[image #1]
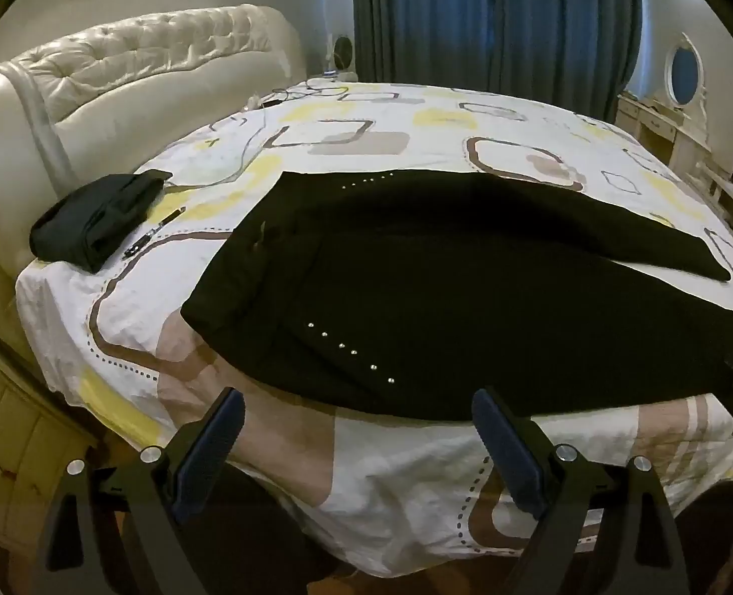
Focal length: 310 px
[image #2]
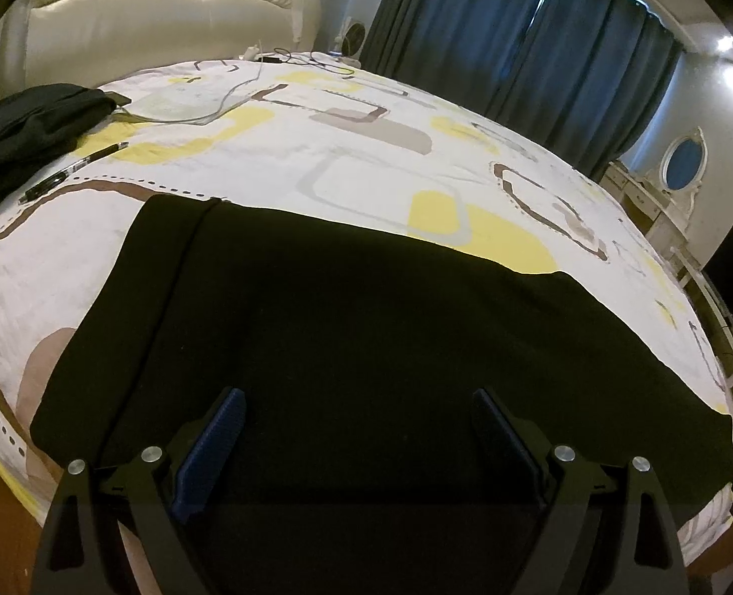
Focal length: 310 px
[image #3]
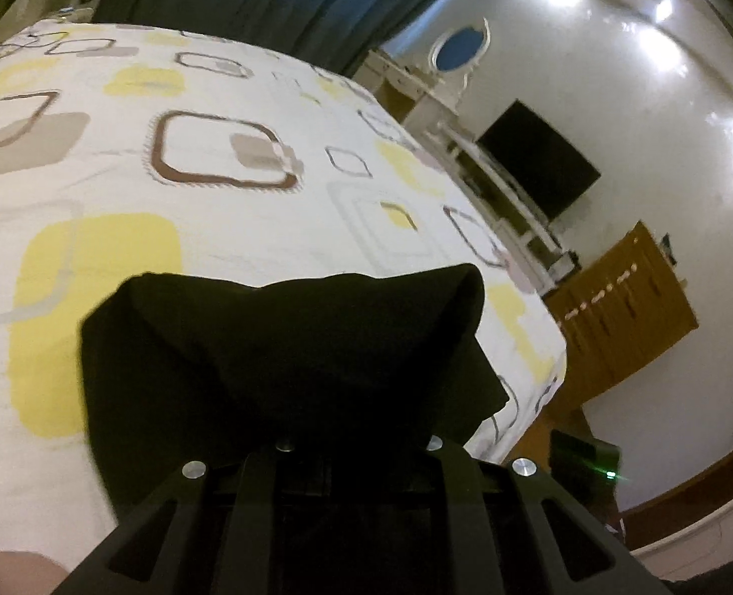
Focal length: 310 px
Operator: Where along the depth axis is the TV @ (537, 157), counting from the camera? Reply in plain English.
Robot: From where the picture was taken, the TV @ (537, 157) is about 1.652 metres away.
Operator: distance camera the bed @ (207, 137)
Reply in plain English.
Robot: The depth of the bed @ (207, 137) is 0.388 metres.
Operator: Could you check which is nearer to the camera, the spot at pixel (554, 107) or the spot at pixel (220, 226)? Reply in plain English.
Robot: From the camera's viewpoint, the closer of the spot at pixel (554, 107) and the spot at pixel (220, 226) is the spot at pixel (220, 226).
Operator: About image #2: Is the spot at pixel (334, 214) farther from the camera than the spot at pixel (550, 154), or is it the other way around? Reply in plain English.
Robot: Ranking the spot at pixel (334, 214) and the spot at pixel (550, 154) by depth, the farther comes out as the spot at pixel (550, 154).
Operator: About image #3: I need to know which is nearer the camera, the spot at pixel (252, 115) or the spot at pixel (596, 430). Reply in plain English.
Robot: Between the spot at pixel (596, 430) and the spot at pixel (252, 115), the nearer to the camera turns out to be the spot at pixel (252, 115).
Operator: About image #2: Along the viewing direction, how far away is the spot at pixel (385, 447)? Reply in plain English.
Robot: The spot at pixel (385, 447) lies at roughly 0.103 metres from the camera.
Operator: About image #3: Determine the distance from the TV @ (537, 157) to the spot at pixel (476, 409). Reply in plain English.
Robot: The TV @ (537, 157) and the spot at pixel (476, 409) are 1.978 metres apart.
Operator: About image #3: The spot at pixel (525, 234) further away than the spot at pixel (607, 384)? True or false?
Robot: True
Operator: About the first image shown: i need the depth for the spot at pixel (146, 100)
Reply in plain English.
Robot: The range from the camera to the spot at pixel (146, 100) is 0.595 metres.
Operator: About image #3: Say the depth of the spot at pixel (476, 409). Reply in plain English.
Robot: Along the camera's viewing axis, the spot at pixel (476, 409) is 0.307 metres out.
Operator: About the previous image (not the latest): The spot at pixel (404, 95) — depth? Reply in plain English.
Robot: The spot at pixel (404, 95) sits 0.891 metres from the camera.
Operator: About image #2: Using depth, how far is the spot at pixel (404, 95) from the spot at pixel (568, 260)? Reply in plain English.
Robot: The distance separating the spot at pixel (404, 95) and the spot at pixel (568, 260) is roughly 0.865 metres.
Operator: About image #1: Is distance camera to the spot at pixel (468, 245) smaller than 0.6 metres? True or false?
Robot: True
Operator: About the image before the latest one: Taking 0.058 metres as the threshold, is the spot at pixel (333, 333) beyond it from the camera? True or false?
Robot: True
